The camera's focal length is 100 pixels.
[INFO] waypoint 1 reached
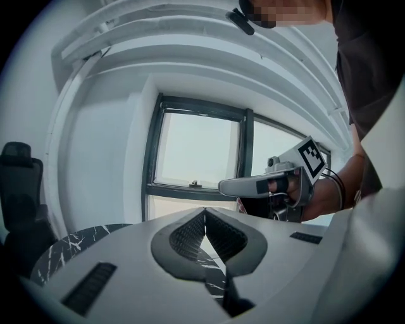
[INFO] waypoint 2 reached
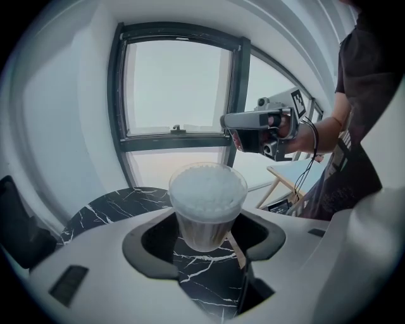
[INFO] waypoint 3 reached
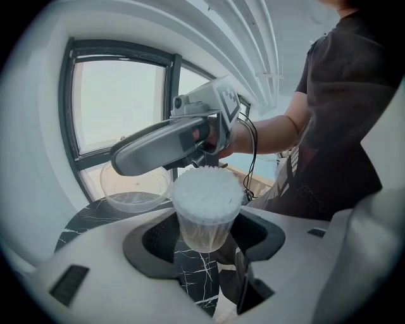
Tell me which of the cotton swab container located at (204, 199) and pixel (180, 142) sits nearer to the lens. The cotton swab container located at (204, 199).
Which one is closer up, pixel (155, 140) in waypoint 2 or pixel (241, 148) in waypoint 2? Pixel (241, 148) in waypoint 2.
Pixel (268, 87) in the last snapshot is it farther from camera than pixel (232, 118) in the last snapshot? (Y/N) Y.
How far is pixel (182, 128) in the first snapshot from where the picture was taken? 86.6 cm.
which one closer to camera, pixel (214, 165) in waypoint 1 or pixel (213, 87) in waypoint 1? Pixel (213, 87) in waypoint 1.
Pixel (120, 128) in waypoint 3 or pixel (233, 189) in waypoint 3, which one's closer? Pixel (233, 189) in waypoint 3.
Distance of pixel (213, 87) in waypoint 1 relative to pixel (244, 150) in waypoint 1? 61.2 cm.
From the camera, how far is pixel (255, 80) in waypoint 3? 126.2 cm.
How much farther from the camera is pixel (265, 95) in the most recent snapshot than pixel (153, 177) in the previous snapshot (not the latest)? 109.3 cm.
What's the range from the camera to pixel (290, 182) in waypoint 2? 54.7 cm.
